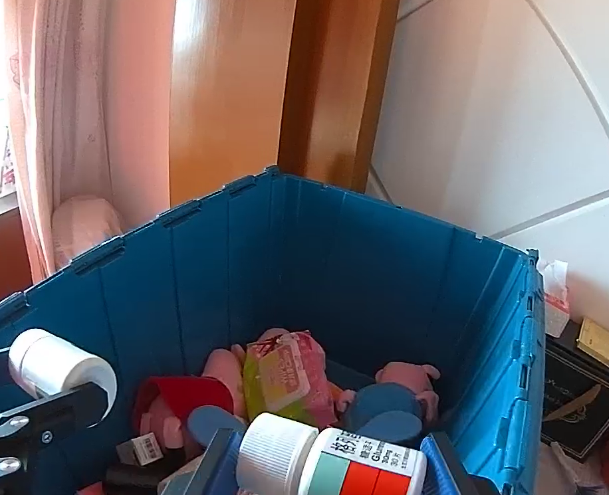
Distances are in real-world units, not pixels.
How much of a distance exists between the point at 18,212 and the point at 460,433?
1.409 meters

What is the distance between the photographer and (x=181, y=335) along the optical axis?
0.482 m

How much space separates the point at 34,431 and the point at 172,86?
79.8cm

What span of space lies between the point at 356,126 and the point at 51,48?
952 millimetres

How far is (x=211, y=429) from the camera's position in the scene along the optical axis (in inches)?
15.29

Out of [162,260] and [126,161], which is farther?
[126,161]

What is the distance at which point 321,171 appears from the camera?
0.700m

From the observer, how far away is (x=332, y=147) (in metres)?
0.668

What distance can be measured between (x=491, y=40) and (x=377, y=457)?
66.0cm

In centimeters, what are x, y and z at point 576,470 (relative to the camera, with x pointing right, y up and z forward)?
(45.4, -34.6, 48.8)

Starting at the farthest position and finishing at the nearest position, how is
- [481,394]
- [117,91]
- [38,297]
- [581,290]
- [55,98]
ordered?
[117,91], [55,98], [581,290], [481,394], [38,297]

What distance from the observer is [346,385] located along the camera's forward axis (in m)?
0.630

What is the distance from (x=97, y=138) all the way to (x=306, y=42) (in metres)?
0.959

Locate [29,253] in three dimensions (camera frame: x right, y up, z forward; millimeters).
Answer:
(-945, 32, 1181)

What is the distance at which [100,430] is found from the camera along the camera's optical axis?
37.1 cm

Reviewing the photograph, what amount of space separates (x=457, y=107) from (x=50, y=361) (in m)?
0.656

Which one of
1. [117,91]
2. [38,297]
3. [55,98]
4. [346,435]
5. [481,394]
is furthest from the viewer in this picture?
[117,91]

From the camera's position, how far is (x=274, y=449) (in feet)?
0.321

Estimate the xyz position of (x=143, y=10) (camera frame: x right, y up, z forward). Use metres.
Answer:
(-0.488, 0.756, 1.033)

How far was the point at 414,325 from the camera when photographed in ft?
1.932

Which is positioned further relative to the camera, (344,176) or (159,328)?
(344,176)

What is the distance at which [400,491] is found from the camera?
0.086m

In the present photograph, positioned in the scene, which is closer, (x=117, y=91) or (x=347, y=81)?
(x=347, y=81)
